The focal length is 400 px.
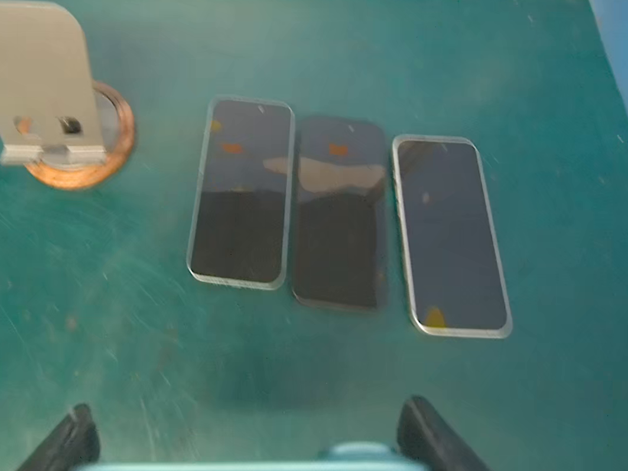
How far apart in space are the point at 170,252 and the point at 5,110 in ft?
0.458

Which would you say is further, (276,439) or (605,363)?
(605,363)

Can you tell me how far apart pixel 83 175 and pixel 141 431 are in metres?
0.176

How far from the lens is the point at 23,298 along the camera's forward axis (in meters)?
0.251

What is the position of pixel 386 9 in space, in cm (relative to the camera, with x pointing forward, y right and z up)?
(40.4, 6.9, 21.4)

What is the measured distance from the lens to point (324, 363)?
11.41 inches

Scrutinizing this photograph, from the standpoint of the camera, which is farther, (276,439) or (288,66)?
(288,66)

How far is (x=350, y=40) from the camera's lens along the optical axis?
0.383 meters

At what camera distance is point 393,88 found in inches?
14.78

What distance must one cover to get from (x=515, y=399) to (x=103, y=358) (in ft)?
0.924

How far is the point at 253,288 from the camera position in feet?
0.959

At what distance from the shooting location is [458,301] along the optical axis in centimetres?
32.3

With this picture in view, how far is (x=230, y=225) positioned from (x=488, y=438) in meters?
0.218

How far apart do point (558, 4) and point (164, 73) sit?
0.414 meters

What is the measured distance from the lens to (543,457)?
308mm

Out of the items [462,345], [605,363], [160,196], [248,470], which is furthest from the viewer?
[605,363]

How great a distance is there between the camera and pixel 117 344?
259 mm

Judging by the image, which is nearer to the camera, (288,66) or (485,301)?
(485,301)

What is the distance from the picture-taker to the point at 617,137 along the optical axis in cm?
41.0

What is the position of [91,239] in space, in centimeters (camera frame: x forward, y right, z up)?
(27.3, -16.6, -0.3)

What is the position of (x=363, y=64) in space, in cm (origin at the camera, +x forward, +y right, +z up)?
(37.7, 4.3, 15.2)

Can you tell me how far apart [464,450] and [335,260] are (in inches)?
8.85

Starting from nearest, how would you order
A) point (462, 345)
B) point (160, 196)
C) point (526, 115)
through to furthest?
point (160, 196) < point (462, 345) < point (526, 115)
